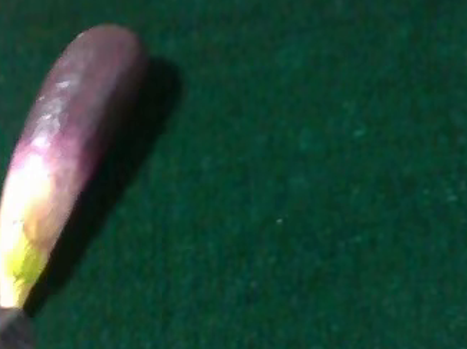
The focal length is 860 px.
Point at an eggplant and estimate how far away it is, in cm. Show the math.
Location: (89, 90)
Opposite edges: (18, 142), (88, 181)
Span in pixels = √((88 - 18)² + (181 - 142)²) = 80 px
True span ≈ 3.9 cm
Distance from the camera = focal length · true span / span in pixels = 860 · 3.9 / 80 = 41.9 cm
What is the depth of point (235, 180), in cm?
45.6
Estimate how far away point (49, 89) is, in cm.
45.2
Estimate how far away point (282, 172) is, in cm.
45.6
